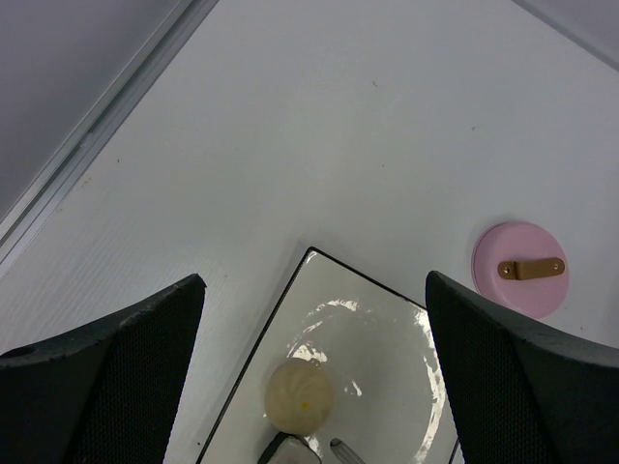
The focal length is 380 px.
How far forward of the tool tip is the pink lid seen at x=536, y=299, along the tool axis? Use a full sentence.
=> Only counting the approach direction, the pink lid seen at x=536, y=299 is forward of the fingertip plane by 4.6 inches.
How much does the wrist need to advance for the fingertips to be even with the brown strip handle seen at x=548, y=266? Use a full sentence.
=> In the pointing direction, the distance still to close between the jaws and the brown strip handle seen at x=548, y=266 is 5.8 inches.
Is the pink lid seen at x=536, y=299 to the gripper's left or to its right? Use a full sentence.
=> Relative to my fingers, the pink lid seen at x=536, y=299 is on my right.
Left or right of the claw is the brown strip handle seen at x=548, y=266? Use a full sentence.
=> Compared with the jaws, the brown strip handle seen at x=548, y=266 is off to the right.
